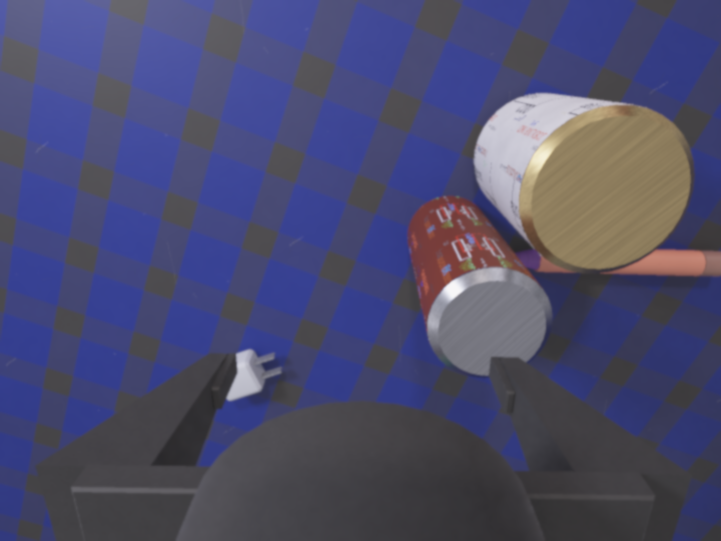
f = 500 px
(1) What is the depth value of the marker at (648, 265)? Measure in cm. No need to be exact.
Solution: 32 cm.
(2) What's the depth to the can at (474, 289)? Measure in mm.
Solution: 203 mm.
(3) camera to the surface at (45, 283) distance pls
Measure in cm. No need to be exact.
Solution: 35 cm.
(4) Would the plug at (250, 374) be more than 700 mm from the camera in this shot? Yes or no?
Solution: No.
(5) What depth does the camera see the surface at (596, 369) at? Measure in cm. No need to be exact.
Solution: 37 cm.
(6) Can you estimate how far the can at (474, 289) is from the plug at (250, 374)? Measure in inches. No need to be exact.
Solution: 8 in.
